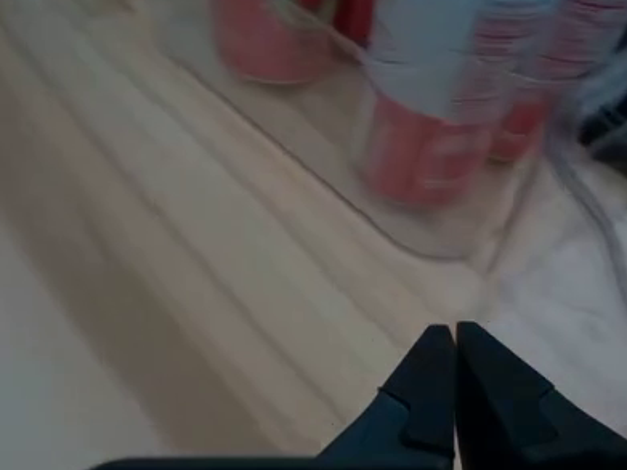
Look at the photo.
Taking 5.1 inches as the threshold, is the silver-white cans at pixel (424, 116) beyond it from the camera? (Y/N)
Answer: Y
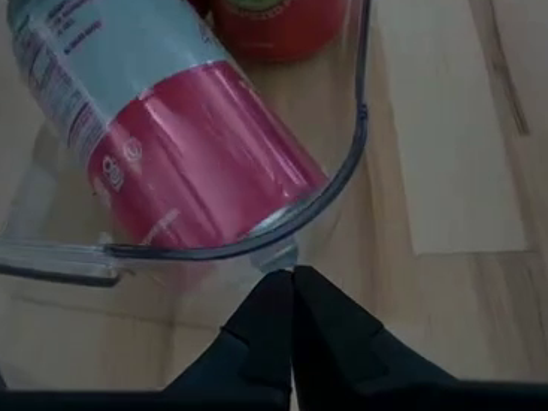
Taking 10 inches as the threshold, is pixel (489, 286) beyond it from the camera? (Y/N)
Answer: N
